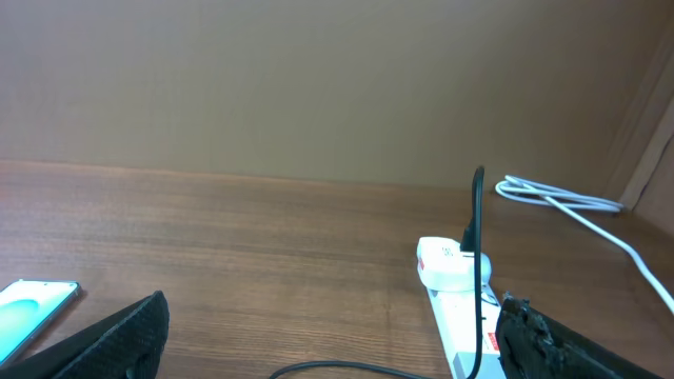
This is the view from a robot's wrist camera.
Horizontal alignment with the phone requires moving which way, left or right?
Left.
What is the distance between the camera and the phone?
Approximately 32.4 centimeters.
